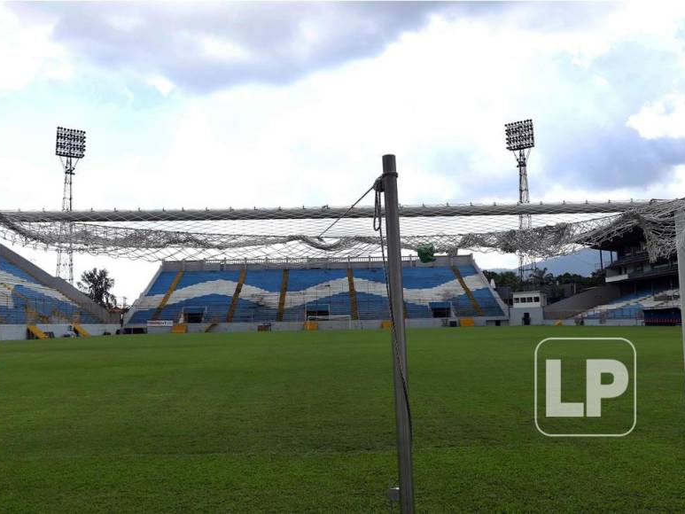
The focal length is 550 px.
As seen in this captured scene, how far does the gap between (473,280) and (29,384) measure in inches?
2130

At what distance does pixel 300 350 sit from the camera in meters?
20.9

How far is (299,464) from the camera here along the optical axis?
504 centimetres

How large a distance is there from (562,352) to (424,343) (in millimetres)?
8093

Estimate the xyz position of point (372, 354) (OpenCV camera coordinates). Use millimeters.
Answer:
(984, 3166, 18058)

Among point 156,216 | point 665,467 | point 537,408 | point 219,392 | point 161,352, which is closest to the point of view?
point 665,467

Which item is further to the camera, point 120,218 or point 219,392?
point 219,392

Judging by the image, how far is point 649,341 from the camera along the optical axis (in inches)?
865

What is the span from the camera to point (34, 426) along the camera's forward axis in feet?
23.1

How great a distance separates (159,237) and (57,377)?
8.61 m

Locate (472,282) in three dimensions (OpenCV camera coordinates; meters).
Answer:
(14.38, 2.79, 61.04)

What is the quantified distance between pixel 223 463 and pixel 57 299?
1887 inches

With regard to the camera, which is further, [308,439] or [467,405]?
[467,405]

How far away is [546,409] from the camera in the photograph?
24.7 ft

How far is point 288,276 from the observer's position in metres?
62.2

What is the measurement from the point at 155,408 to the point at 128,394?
1.92 meters

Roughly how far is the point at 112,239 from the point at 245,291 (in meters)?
53.7

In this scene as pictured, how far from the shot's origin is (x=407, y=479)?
9.42 feet

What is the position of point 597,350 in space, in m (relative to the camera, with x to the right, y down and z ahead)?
(8.54, 3.13, 18.50)

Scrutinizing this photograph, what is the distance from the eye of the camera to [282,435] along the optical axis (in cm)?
623

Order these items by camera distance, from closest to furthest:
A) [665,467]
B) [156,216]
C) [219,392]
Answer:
[665,467], [156,216], [219,392]

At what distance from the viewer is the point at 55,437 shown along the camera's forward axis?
640 cm

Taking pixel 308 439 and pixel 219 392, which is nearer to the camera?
pixel 308 439
